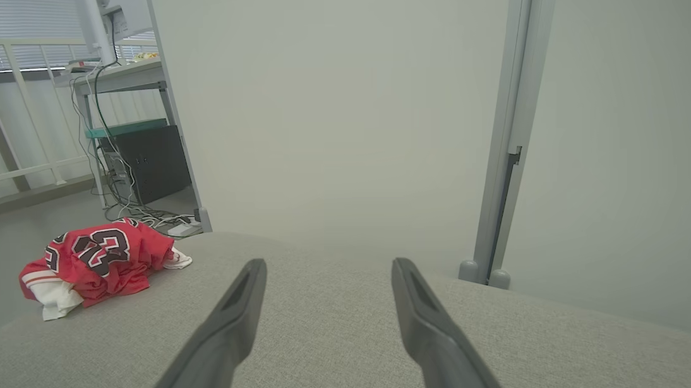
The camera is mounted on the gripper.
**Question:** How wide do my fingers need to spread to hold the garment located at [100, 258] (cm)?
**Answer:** 10.0 cm

